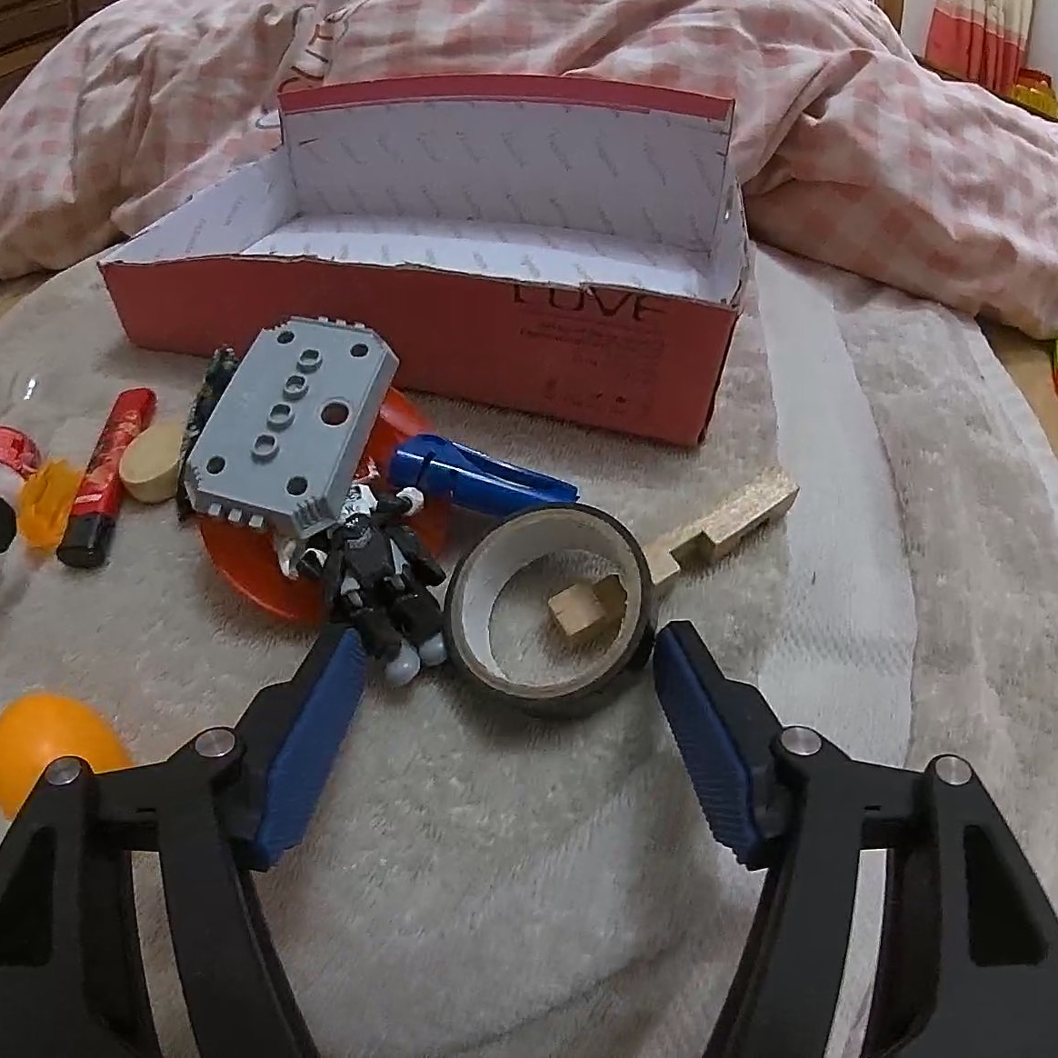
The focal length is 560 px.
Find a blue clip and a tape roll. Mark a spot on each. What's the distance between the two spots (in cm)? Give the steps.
Blue clip: at (432, 464), depth ~ 14.0 cm
Tape roll: at (533, 534), depth ~ 13.3 cm
Offset across the image ~ 3.1 cm
Depth offset = 14.0 - 13.3 = 0.7 cm
Total distance = sqrt(offset across the image**2 + depth offset**2) = sqrt(3.1**2 + 0.7**2) = 3.2 cm
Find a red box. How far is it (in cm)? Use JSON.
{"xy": [543, 243], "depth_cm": 27.8}
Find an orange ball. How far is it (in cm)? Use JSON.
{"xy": [58, 723], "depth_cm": 8.4}
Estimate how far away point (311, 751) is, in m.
0.082
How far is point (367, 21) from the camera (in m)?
0.265
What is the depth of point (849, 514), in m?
0.155
